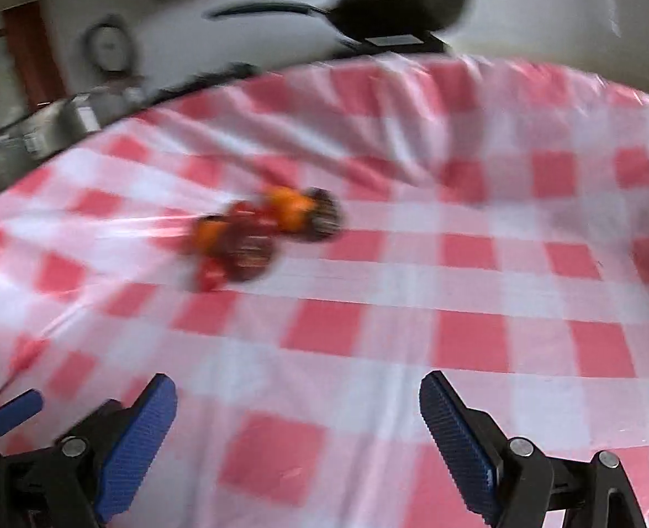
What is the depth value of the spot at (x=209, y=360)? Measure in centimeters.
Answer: Roughly 24.4 cm.
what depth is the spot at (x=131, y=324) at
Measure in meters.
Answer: Roughly 0.294 m.
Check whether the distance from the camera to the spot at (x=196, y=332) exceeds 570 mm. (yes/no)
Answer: No.
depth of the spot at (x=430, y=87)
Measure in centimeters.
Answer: Close to 30.6 cm.
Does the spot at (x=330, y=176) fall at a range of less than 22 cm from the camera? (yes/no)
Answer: No.
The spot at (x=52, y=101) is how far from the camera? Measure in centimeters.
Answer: About 104.4 cm.
